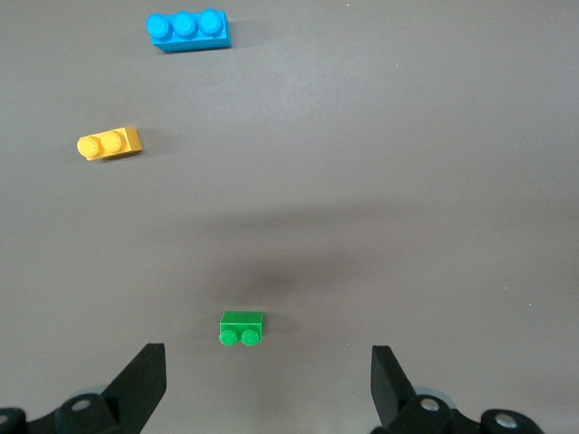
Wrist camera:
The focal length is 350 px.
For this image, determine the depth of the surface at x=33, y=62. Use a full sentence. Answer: The surface at x=33, y=62 lies at roughly 18.6 in from the camera.
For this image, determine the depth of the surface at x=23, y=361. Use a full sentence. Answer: The surface at x=23, y=361 lies at roughly 23.4 in from the camera.
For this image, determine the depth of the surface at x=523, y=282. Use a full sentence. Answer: The surface at x=523, y=282 lies at roughly 22.3 in from the camera.
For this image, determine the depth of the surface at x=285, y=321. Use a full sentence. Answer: The surface at x=285, y=321 lies at roughly 22.8 in from the camera.
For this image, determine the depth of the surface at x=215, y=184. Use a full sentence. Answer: The surface at x=215, y=184 lies at roughly 20.5 in from the camera.
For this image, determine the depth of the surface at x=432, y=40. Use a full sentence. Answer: The surface at x=432, y=40 lies at roughly 18.6 in from the camera.
